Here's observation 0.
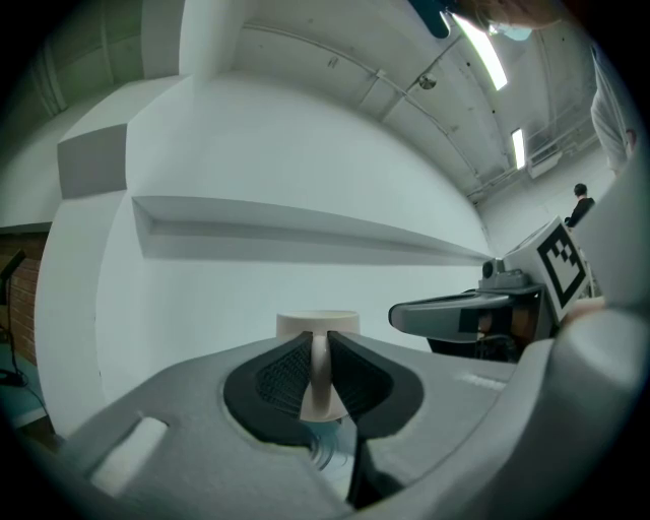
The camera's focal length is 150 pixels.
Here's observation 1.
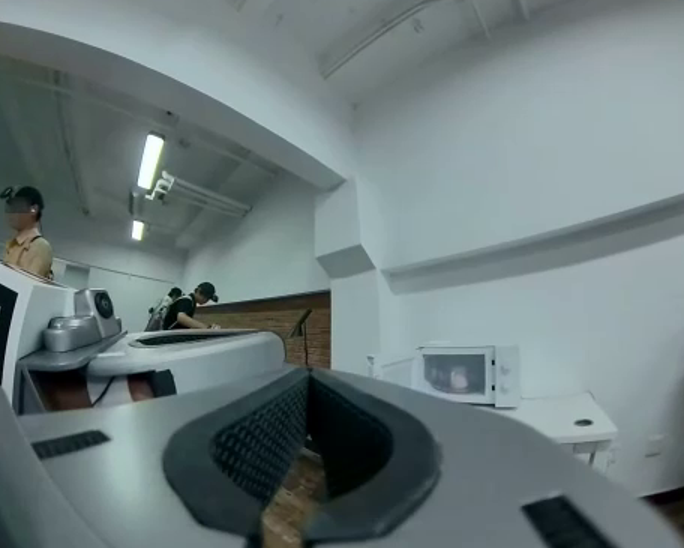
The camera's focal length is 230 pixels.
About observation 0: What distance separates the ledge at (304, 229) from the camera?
I'd say 67.9 cm.
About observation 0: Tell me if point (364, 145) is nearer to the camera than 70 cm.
no
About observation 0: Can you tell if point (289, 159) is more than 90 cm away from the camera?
no
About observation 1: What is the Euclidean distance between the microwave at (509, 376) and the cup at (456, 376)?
24.8 cm
